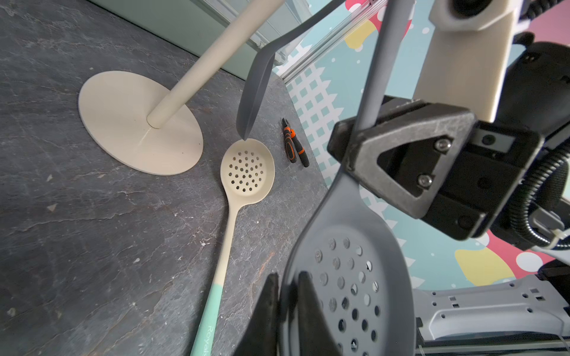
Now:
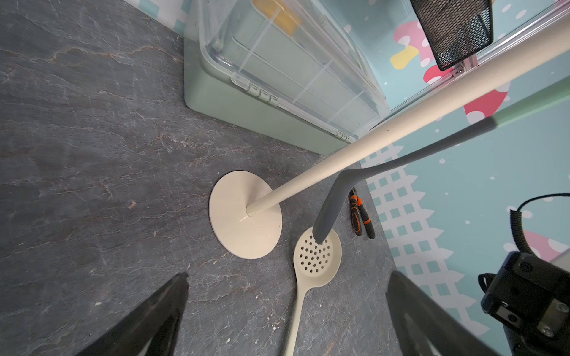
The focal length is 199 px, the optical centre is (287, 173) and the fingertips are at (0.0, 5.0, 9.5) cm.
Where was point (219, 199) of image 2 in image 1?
[95, 101]
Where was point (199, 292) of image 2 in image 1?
[76, 209]
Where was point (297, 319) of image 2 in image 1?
[230, 235]
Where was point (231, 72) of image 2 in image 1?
out of view
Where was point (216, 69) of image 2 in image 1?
out of view
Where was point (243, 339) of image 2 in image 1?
[161, 257]
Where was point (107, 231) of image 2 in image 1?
out of view
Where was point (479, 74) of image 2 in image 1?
out of view
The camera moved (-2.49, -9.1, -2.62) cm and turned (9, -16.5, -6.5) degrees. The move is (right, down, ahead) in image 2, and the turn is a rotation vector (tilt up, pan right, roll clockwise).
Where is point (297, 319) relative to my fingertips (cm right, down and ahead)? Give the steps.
In image 1: (230, 235)
Lens distortion: small, but non-square pixels can throw off triangulation
Depth ≈ 30.3 cm
Right of the camera ≈ 1.6 cm
Down from the camera ≈ 21.0 cm
From the fingertips = (right, down, depth) - fingertips = (1.6, 21.0, 30.3) - (0.0, 5.0, 9.5) = (1.6, 16.0, 20.8) cm
Between the fingers? no
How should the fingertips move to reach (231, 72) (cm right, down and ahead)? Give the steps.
In image 1: out of view, so can't triangulate
Depth ≈ 26.8 cm
Right of the camera ≈ -7.6 cm
Down from the camera ≈ -12.6 cm
From the fingertips = (right, down, depth) - fingertips = (-7.6, -12.6, 26.8) - (0.0, 5.0, 9.5) = (-7.6, -17.6, 17.3) cm
Between the fingers? no
